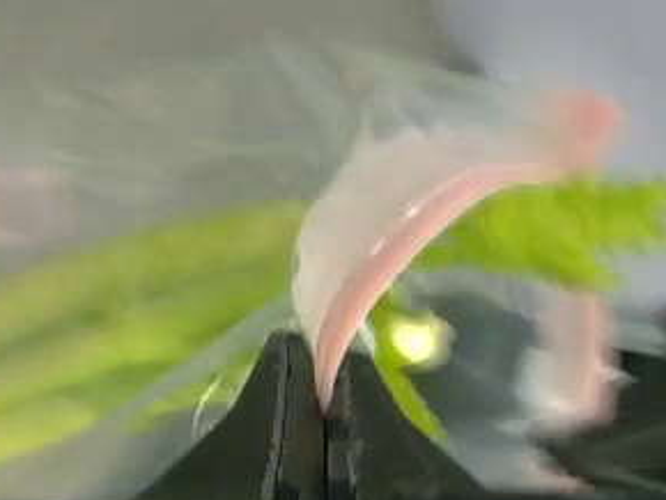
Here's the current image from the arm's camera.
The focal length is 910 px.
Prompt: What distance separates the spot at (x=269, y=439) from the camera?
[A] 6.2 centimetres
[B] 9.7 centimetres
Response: [B]

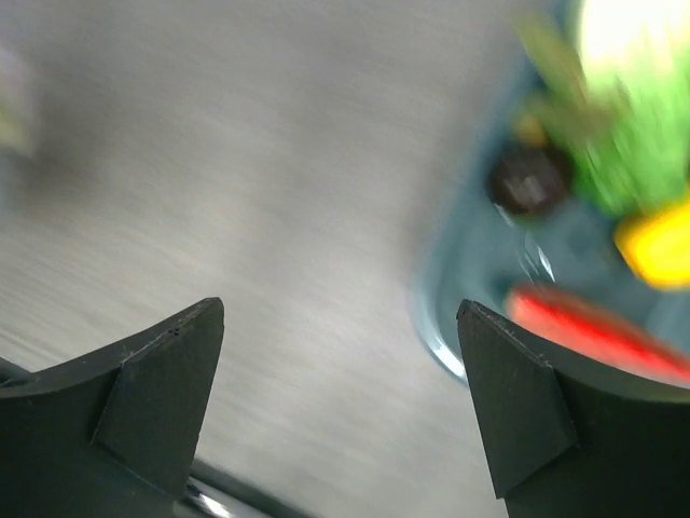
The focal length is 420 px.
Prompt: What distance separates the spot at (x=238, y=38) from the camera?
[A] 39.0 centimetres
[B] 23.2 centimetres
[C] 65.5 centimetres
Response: [A]

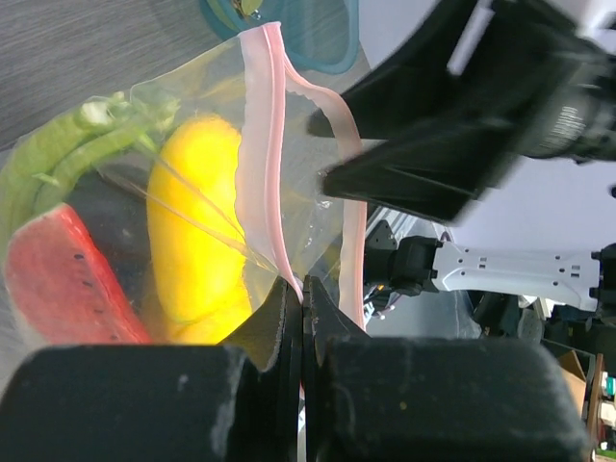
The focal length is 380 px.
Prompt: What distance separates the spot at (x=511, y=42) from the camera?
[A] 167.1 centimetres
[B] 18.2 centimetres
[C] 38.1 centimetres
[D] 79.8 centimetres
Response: [B]

